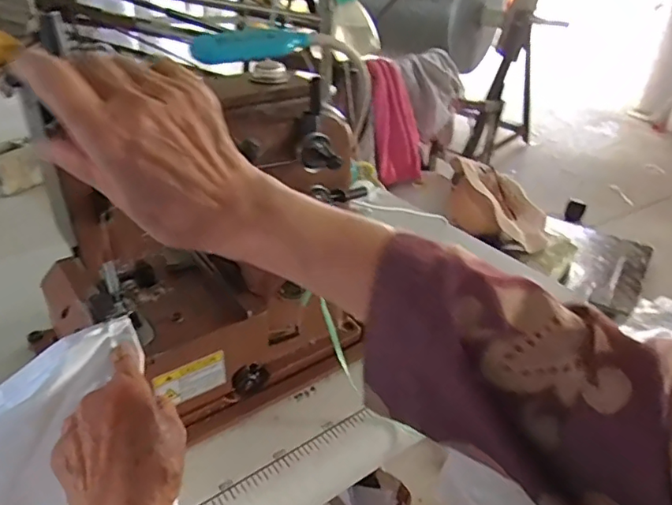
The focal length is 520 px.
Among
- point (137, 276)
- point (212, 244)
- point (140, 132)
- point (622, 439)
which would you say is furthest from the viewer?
point (137, 276)

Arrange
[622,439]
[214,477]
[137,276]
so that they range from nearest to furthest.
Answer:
[622,439]
[214,477]
[137,276]

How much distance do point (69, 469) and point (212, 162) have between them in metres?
0.20

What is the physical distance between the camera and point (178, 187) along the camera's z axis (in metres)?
0.28

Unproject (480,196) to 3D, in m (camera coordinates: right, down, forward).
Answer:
(0.329, -0.128, 1.192)

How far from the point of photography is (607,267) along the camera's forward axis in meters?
2.01

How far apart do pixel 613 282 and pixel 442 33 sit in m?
1.34

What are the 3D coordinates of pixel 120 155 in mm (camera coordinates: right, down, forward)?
(-109, -49, 265)

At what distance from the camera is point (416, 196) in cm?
127.4

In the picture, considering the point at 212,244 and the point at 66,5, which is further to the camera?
the point at 66,5

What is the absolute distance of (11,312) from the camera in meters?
0.75

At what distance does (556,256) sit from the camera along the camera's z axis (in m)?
1.32

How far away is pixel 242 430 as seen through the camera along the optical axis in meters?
0.47

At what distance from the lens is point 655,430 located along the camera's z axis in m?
0.23

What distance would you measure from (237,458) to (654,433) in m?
0.33

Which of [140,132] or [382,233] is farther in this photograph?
[382,233]

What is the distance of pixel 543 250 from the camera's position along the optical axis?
1281mm

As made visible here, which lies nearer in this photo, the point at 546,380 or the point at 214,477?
the point at 546,380

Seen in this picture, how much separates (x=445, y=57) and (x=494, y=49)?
1265mm

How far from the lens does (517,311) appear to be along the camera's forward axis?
28.6 cm

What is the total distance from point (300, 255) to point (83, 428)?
0.18 m

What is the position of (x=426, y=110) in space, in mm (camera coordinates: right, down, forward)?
(222, -348, 1287)

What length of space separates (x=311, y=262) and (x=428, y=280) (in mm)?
66
